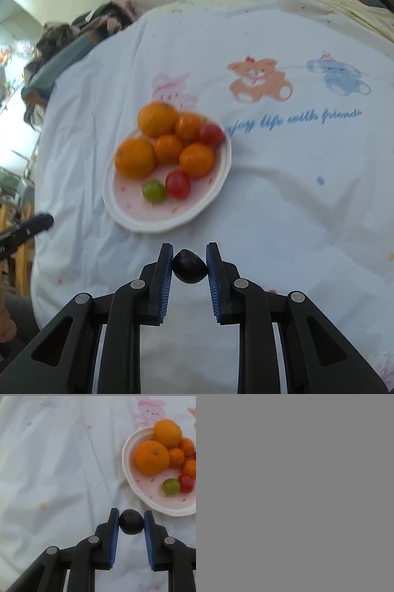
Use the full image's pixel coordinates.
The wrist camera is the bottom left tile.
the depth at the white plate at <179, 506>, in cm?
approx. 21.7 cm

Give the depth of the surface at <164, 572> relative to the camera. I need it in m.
approx. 0.184 m

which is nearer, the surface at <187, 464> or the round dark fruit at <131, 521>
the round dark fruit at <131, 521>

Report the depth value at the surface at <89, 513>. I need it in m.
approx. 0.204 m

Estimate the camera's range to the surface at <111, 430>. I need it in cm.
approx. 25.3 cm

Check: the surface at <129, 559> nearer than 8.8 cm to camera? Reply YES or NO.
NO

